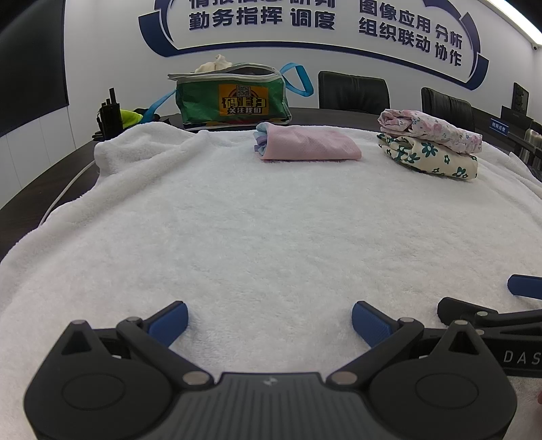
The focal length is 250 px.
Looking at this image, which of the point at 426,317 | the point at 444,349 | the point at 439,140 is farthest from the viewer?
the point at 439,140

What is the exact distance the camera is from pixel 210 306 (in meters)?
0.16

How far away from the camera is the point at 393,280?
17.3 cm

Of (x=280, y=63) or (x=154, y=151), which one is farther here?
(x=280, y=63)

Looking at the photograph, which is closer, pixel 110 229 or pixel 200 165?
pixel 110 229

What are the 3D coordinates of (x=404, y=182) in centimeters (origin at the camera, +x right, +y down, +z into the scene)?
(19.1, -9.0, 31.6)

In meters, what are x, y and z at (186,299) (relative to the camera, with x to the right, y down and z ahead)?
(-0.057, 0.036, 0.160)

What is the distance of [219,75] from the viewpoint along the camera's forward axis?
1.581 ft

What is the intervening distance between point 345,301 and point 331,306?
1.1cm

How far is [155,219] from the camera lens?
237 mm

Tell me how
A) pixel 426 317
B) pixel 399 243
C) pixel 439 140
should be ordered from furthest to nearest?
pixel 439 140 > pixel 399 243 > pixel 426 317

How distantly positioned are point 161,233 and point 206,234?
4.5 cm

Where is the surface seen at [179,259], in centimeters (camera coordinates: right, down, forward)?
(-7.3, 1.1, 19.1)

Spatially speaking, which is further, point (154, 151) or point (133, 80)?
point (133, 80)

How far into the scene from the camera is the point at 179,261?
0.19 meters

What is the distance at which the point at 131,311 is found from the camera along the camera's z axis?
0.488ft

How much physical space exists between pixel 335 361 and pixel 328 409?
0.09 m

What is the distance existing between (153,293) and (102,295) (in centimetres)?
4.5

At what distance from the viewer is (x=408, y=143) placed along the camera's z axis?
334 millimetres

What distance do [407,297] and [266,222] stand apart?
0.453ft

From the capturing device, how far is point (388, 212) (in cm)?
24.9

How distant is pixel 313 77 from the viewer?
2.06 metres

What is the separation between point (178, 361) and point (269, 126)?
0.35 meters
